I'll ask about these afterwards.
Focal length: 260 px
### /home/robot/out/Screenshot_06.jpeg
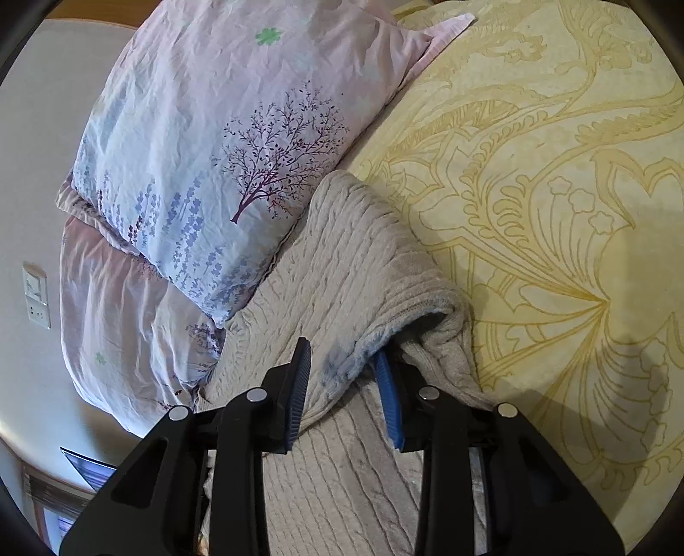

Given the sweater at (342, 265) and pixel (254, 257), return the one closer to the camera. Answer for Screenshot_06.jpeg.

the sweater at (342, 265)

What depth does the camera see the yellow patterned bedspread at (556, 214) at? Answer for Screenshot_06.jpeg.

approximately 3.2 inches

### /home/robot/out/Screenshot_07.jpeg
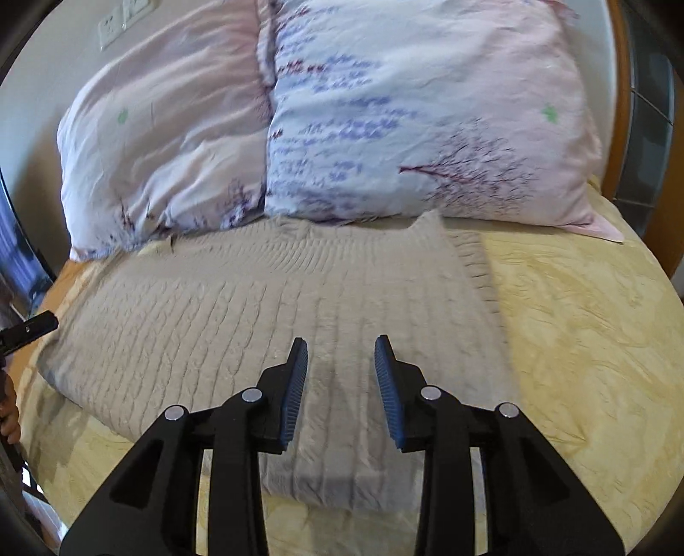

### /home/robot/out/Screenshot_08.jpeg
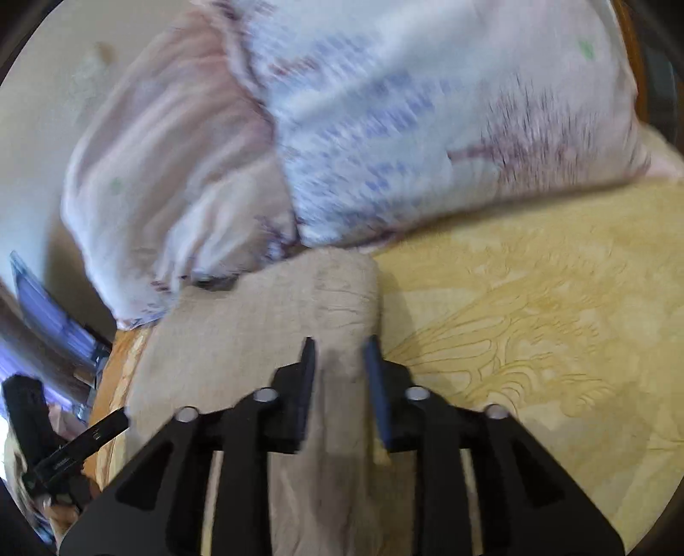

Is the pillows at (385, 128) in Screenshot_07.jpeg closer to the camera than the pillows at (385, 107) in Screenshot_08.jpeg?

no

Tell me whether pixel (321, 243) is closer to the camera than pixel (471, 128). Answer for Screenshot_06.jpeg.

no

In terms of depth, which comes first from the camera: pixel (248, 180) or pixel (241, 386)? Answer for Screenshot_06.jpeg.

pixel (248, 180)

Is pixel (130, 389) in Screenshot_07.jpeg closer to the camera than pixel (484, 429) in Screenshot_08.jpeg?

no

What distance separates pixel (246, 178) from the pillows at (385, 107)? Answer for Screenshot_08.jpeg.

approximately 6.4 inches

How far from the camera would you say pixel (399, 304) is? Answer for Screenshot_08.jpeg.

approximately 6.6 inches

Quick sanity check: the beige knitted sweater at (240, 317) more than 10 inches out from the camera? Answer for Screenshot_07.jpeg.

no

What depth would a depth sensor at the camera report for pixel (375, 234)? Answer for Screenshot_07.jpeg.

approximately 9.5 inches

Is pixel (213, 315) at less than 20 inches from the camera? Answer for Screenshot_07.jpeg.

yes

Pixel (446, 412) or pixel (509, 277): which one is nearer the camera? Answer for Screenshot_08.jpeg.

pixel (446, 412)

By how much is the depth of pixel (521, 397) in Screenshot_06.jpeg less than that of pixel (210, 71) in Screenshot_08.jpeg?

4.7 inches

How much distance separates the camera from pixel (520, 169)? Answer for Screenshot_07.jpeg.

approximately 7.5 inches

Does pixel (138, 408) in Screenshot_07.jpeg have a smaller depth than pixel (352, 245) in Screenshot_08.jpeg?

yes

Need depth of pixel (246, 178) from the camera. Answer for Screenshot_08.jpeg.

approximately 9.9 inches

